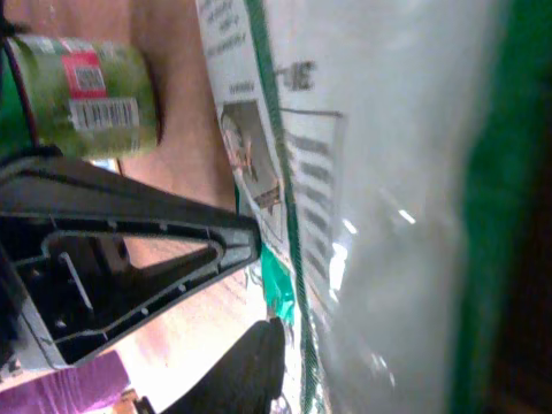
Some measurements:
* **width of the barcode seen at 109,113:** 15 millimetres.
